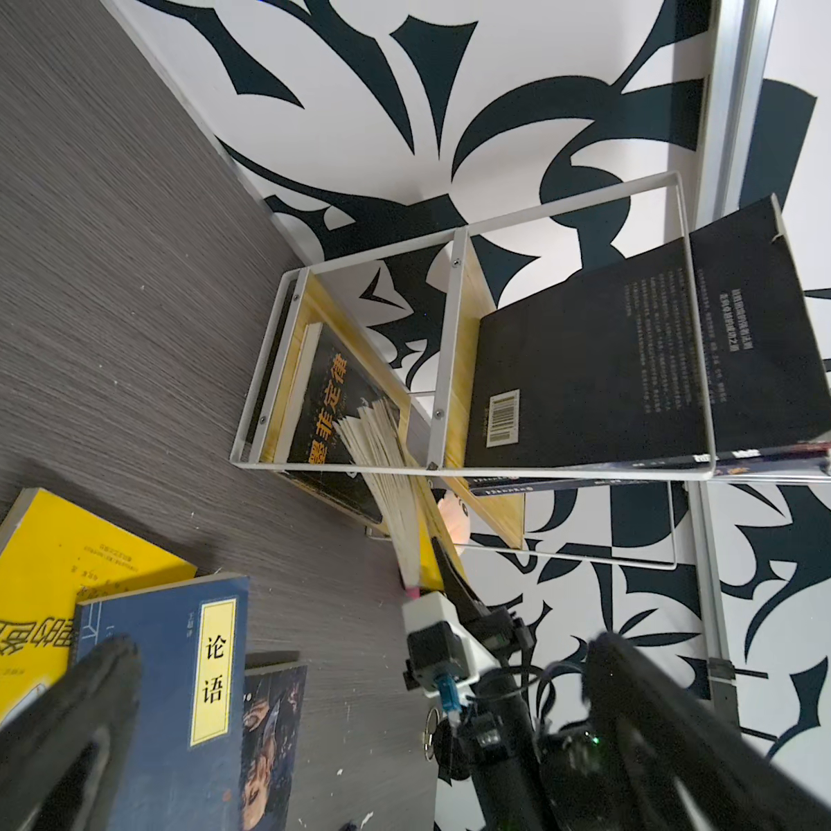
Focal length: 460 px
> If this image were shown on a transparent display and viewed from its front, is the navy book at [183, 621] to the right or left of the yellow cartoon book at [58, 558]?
Right.
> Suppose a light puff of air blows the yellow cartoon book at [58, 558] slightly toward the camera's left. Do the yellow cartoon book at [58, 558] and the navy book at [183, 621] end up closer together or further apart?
Further apart.
